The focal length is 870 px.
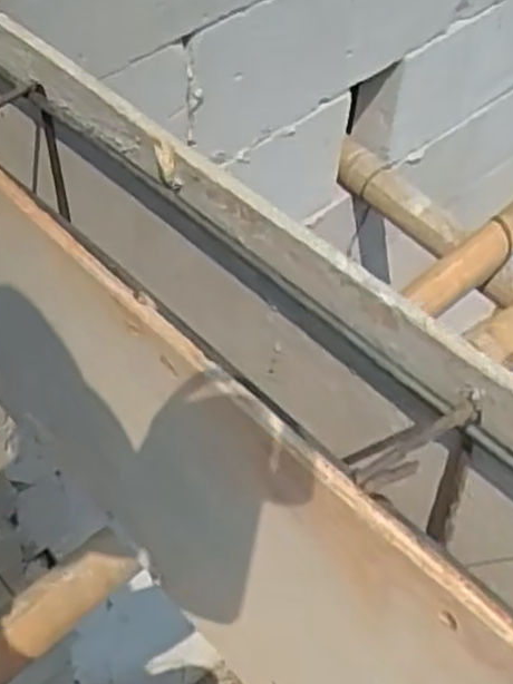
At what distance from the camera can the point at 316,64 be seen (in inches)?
44.01

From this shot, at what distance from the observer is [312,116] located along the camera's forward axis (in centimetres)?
117.6

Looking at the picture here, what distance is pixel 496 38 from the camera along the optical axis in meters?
1.418

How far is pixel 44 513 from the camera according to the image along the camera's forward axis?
1314mm

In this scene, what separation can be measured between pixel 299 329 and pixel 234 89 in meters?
0.680

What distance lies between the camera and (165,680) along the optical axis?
8.042 feet

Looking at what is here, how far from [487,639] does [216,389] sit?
117mm

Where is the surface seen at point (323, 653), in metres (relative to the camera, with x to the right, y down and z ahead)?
(0.026, 0.129, 0.386)

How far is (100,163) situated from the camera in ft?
1.576

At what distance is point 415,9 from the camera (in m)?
1.198

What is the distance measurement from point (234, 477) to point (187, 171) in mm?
145

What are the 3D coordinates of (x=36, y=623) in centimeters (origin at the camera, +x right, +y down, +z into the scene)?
(-21.2, 26.8, 83.6)

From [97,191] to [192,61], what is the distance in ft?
1.657

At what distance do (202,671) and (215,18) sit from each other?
216.7 cm

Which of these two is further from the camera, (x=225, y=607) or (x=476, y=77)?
(x=476, y=77)

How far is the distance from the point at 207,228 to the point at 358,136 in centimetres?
103.8

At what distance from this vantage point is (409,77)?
51.49 inches

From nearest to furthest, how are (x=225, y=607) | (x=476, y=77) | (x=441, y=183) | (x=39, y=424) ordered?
(x=225, y=607) < (x=39, y=424) < (x=476, y=77) < (x=441, y=183)

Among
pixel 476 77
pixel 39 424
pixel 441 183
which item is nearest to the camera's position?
pixel 39 424

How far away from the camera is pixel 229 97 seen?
3.388ft

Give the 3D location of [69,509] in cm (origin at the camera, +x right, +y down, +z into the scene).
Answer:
(-29.3, 26.0, 135.6)

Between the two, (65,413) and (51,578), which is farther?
(51,578)

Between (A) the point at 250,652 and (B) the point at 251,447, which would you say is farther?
(A) the point at 250,652
